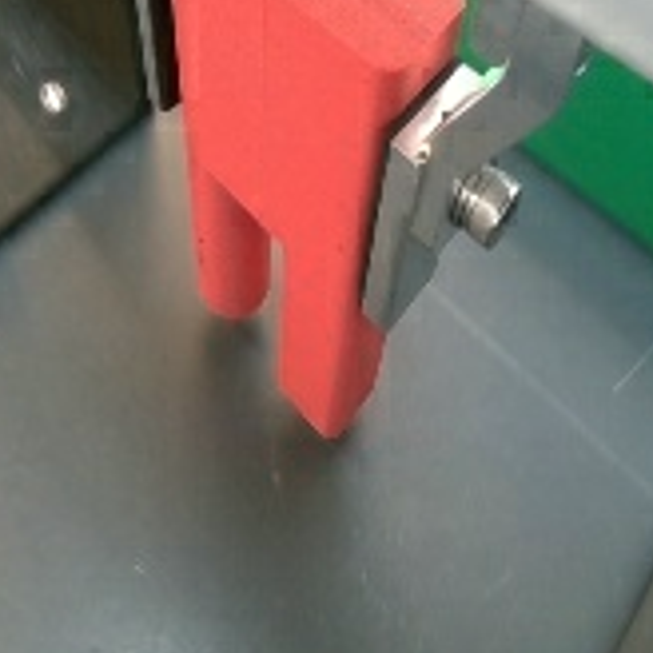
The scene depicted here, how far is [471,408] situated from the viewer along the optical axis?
0.204 m

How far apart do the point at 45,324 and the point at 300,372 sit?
0.094 m

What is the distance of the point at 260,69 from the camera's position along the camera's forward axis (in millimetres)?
119

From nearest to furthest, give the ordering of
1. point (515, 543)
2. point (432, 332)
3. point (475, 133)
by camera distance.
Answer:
point (475, 133), point (515, 543), point (432, 332)

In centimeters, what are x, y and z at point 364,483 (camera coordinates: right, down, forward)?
(1.1, 3.5, 18.9)

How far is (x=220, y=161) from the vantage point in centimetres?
14.4

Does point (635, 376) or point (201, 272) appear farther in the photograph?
point (635, 376)

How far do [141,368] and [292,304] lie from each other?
0.069m

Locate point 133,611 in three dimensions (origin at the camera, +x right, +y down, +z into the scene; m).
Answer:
(-0.053, 0.058, 0.166)

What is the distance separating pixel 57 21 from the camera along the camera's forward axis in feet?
0.819

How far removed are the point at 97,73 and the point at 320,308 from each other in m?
0.153

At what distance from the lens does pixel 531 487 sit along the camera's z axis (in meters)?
0.195

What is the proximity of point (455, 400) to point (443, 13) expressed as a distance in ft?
0.383

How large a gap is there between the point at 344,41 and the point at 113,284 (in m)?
0.135

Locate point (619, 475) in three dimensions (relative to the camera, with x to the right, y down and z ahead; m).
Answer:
(0.087, 0.033, 0.200)

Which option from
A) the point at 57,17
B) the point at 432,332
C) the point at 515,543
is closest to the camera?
the point at 515,543

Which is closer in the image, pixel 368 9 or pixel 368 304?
pixel 368 9

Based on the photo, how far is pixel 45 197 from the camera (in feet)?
0.715

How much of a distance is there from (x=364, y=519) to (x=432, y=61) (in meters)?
0.111

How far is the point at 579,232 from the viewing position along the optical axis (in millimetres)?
239

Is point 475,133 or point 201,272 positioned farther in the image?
point 201,272

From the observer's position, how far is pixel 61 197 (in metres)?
0.223

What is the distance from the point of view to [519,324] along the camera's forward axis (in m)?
0.219
